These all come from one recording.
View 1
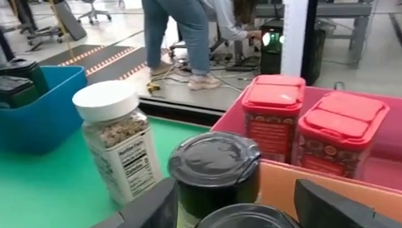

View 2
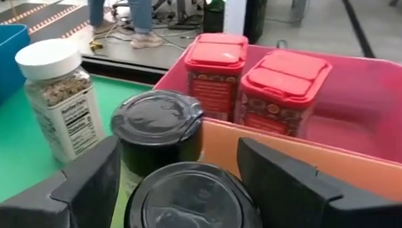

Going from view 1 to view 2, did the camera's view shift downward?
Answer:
yes
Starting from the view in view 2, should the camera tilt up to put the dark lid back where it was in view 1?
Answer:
yes
